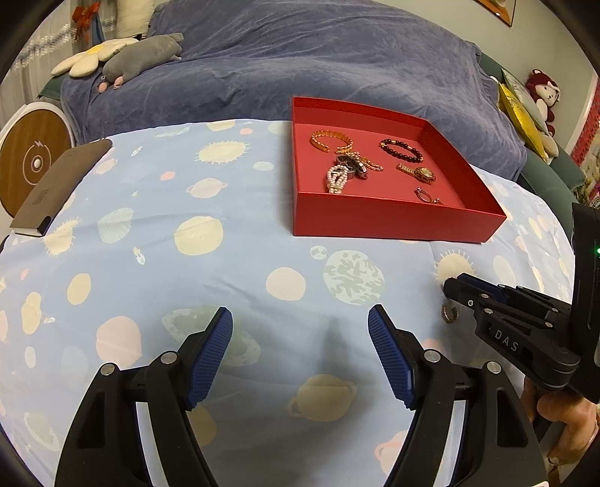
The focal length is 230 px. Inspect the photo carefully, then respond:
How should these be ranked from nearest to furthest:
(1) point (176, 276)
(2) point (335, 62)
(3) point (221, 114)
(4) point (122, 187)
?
(1) point (176, 276) < (4) point (122, 187) < (3) point (221, 114) < (2) point (335, 62)

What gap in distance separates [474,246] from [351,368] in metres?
0.210

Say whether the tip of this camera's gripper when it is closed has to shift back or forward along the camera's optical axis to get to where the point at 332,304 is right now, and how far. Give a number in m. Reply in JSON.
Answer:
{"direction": "forward", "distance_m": 0.036}

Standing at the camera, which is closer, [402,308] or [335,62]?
[402,308]

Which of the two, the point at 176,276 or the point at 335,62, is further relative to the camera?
the point at 335,62

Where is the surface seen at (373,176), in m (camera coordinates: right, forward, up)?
(0.088, 0.267, 0.093)

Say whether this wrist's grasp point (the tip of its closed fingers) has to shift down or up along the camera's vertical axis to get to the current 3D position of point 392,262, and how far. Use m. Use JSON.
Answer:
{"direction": "up", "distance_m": 0.025}

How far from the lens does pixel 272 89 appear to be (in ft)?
1.990

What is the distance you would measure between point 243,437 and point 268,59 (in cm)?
107.1

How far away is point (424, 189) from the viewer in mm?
267

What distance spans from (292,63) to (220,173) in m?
0.739

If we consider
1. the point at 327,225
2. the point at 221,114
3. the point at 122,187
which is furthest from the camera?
the point at 221,114

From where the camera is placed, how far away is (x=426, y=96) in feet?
2.230

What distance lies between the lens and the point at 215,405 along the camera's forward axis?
11.4 centimetres

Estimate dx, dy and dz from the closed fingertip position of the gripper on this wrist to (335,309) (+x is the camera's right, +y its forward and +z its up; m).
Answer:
(0.025, 0.033, -0.007)

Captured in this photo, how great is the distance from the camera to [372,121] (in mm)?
329

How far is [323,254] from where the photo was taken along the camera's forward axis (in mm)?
190

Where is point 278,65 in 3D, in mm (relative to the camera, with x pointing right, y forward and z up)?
(-83, 629, 665)

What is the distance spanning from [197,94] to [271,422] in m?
0.857

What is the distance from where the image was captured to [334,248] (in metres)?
0.196

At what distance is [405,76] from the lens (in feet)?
2.493

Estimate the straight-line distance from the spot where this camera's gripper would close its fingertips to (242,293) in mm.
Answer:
54

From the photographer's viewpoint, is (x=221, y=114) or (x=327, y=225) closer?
(x=327, y=225)

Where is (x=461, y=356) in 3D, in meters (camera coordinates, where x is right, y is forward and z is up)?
(0.134, 0.147, -0.088)

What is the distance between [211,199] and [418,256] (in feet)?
0.684

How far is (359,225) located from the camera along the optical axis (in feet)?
0.627

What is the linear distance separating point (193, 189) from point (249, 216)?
76mm
